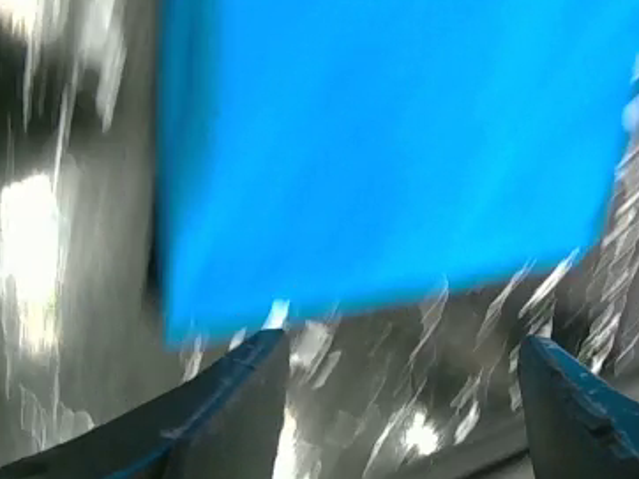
If I'm looking through this camera, how far away is the point at <283, 29>?
A. 13.4cm B. 21.6cm C. 34.9cm D. 8.3cm
Answer:
B.
If I'm looking through this camera, how far away is the point at <251, 428>?
A. 17.1cm B. 12.1cm
Answer:
B.
If I'm looking through this camera, how far away is the point at <172, 34>?
A. 20.8cm B. 14.0cm
Answer:
A.
If I'm looking through this camera, how far away is the point at <454, 306>?
A. 14.5cm B. 31.7cm C. 6.7cm D. 69.3cm
Answer:
B.
If I'm looking through this camera, how far away is the point at <50, 410>?
A. 22.8cm B. 42.1cm
Answer:
A.
